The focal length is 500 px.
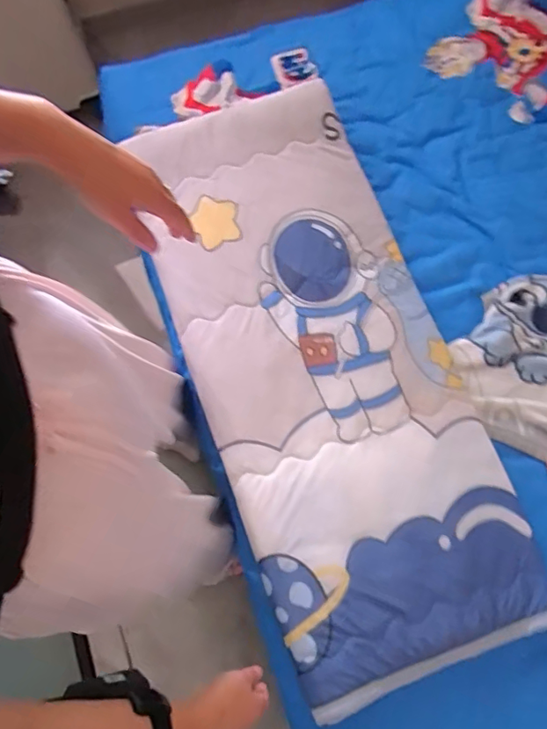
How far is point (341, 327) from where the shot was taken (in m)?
0.759

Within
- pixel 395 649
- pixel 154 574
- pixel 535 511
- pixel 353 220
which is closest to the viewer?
pixel 154 574

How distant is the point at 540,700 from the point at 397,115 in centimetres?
95.6

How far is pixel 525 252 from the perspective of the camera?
820 millimetres

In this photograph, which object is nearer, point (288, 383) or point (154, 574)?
point (154, 574)

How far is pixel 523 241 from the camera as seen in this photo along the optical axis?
829mm

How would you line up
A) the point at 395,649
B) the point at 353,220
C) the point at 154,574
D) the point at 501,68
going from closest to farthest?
the point at 154,574
the point at 395,649
the point at 353,220
the point at 501,68

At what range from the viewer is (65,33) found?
3.786ft

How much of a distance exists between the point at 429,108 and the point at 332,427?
597 mm

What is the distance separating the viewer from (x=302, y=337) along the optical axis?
0.761 m

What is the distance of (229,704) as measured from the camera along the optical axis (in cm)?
44.5

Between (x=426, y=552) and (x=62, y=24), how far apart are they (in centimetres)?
121.5

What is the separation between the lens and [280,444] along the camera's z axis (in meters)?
0.714

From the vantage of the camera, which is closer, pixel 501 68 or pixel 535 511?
pixel 535 511

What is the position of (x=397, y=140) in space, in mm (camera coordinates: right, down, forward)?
(222, -379, 907)

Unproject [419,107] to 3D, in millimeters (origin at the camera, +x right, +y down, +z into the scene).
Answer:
(261, -437, 914)

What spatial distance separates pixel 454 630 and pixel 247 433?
1.271 ft

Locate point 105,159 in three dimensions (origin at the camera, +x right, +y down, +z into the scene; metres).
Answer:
(-0.128, -0.155, 0.435)

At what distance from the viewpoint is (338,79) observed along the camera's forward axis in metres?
0.946

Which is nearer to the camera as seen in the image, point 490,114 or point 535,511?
point 535,511

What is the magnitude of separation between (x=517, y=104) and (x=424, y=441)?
24.56 inches

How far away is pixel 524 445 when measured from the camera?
2.335 feet

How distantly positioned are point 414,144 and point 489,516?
0.643 m
